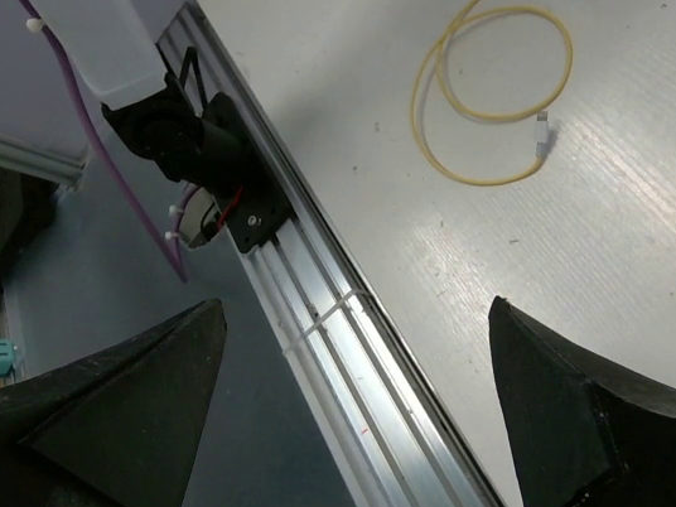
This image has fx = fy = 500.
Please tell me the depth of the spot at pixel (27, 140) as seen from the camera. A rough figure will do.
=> About 70 cm.
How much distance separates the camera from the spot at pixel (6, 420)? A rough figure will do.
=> About 7 cm.
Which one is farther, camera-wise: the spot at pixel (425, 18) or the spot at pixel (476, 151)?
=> The spot at pixel (425, 18).
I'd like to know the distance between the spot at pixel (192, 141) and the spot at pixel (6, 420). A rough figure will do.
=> About 40 cm.
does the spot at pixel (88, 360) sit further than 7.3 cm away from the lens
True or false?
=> True.
